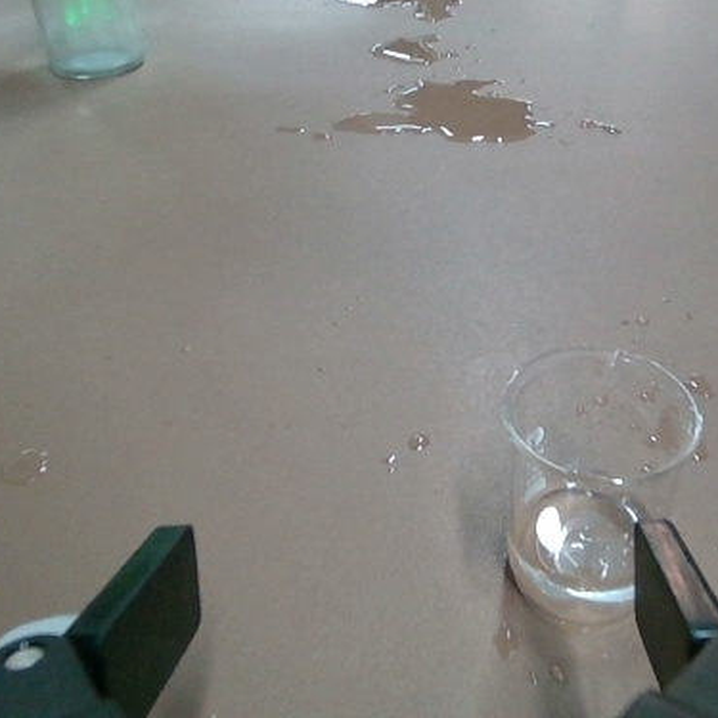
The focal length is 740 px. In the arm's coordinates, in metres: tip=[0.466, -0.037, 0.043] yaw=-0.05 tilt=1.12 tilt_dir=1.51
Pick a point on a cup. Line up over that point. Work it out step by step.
Cup: pixel (602, 426)
Spot straight below the gripper: (425, 670)
Offset right in the picture ≈ 0.062 m
Offset up in the picture ≈ 0.087 m
Picture right, in the arm's axes = (cos(yaw), sin(yaw)) = (cos(-0.05), sin(-0.05)) = (0.999, -0.050)
Picture up, in the arm's axes = (-sin(yaw), cos(yaw)) = (0.050, 0.999)
Move = offset right × picture right + offset up × picture up = 0.062 × (0.999, -0.050) + 0.087 × (0.050, 0.999) = (0.066, 0.084) m
Target = tip + move = (0.466, -0.037) + (0.066, 0.084) = (0.532, 0.047) m
Distance to move = √(0.066² + 0.084²) = 0.107 m
Lined up already (within 0.02 m)? 0.107 ≥ 0.02, so no
